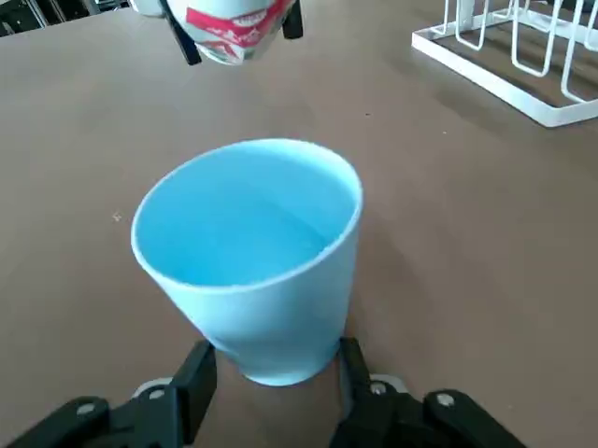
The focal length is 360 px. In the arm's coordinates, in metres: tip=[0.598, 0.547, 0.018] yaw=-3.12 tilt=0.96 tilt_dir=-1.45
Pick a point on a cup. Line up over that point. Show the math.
Cup: at (253, 253)
Going straight down, the gripper lands at: (285, 365)
Error right in the picture ≈ -0.005 m
Error up in the picture ≈ 0.027 m
Picture right, in the arm's axes = (cos(yaw), sin(yaw)) = (cos(-3.12), sin(-3.12)) = (-1.000, -0.022)
Picture up, in the arm's axes = (-sin(yaw), cos(yaw)) = (0.022, -1.000)
Move = error right × picture right + error up × picture up = -0.005 × (-1.000, -0.022) + 0.027 × (0.022, -1.000) = (0.006, -0.027) m
Target = tip + move = (0.598, 0.547) + (0.006, -0.027) = (0.604, 0.520) m
Length of the move = √(0.006² + (-0.027)²) = 0.028 m
Lined up before moving (within 0.02 m)? 0.028 ≥ 0.02, so no
